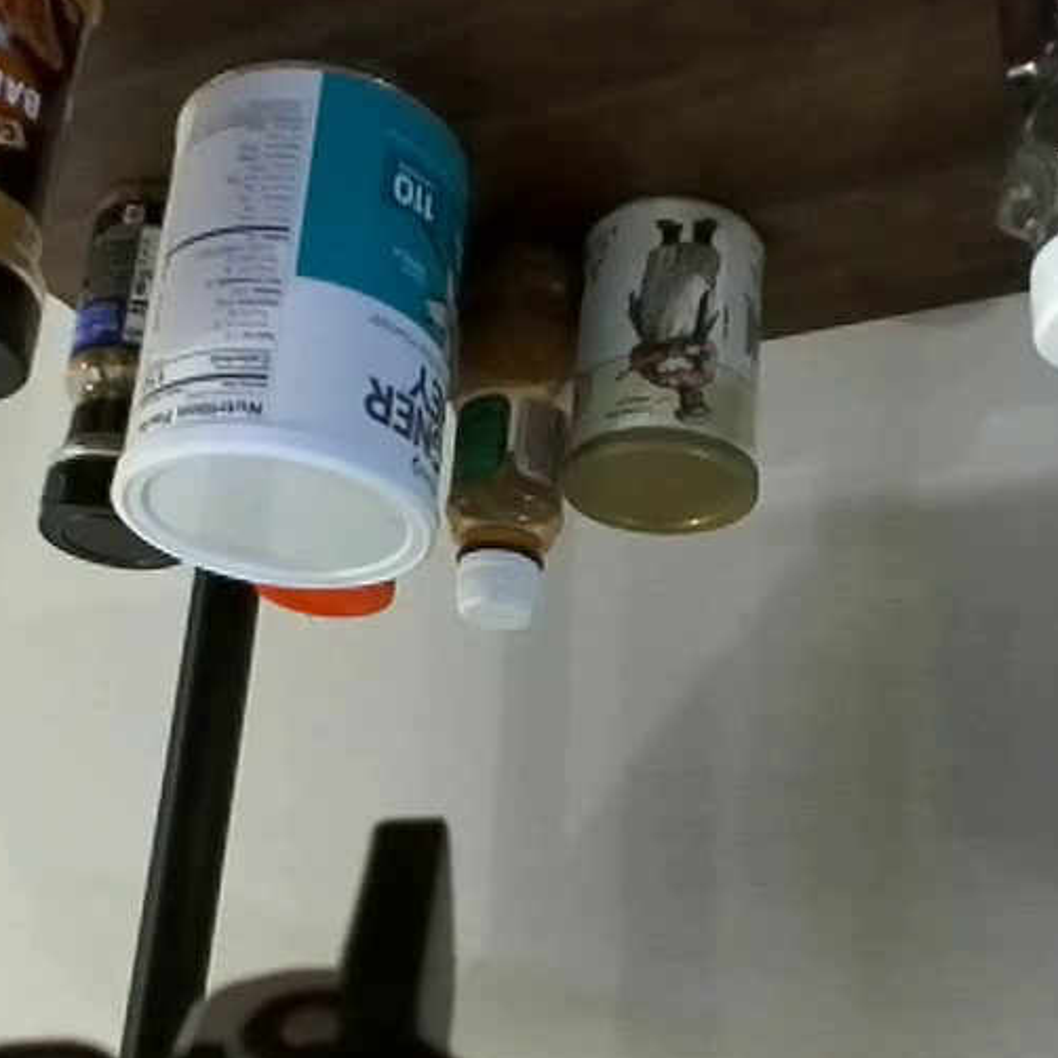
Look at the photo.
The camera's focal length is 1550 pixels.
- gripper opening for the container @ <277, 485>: 0.09 m
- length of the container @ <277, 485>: 0.17 m
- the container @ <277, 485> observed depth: 0.48 m
